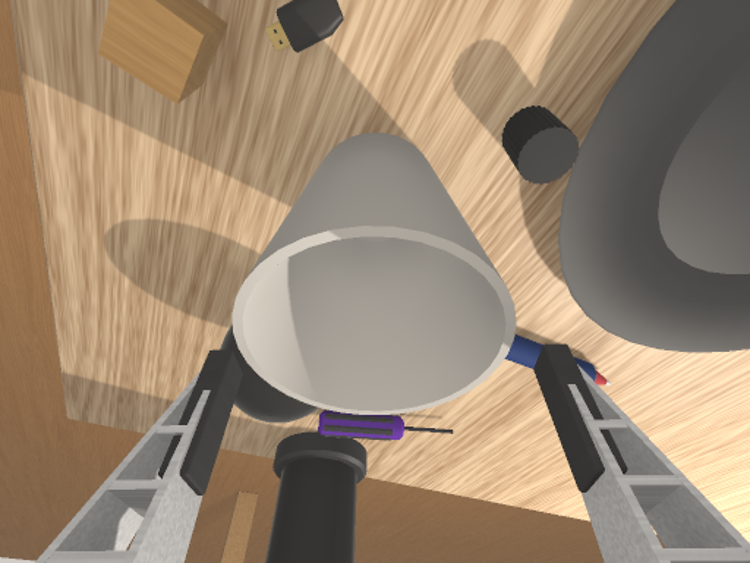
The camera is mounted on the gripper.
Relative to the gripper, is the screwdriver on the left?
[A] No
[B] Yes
B
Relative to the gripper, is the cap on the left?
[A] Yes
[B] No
B
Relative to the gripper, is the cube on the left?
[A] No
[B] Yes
B
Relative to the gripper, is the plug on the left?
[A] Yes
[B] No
A
